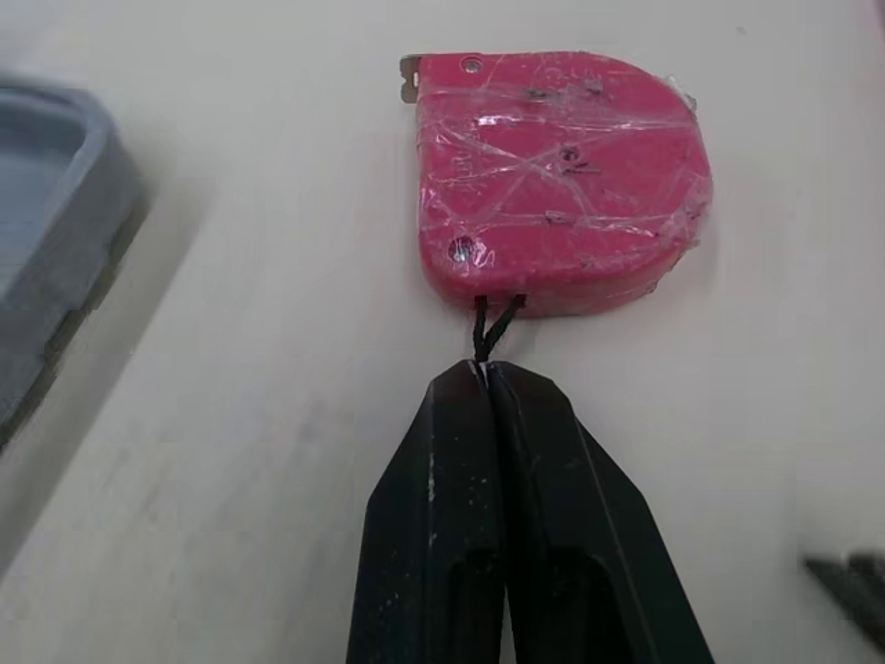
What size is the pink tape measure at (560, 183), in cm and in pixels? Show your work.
Real span: about 5.6 cm
Edges: (421, 185), (711, 181)
Span in the image = sqrt((711 - 421)^2 + (185 - 181)^2) = 290 px
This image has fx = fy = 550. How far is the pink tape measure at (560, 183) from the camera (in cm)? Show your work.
Distance from the camera = focal length * real span / span in the image = 550 * 5.6 / 290 = 10.6 cm
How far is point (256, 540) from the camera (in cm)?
9.4
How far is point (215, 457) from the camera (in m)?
0.10
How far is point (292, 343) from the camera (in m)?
0.11
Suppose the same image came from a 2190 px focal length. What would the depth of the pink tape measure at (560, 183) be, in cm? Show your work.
Distance from the camera = focal length * real span / span in the image = 2190 * 5.6 / 290 = 42.3 cm
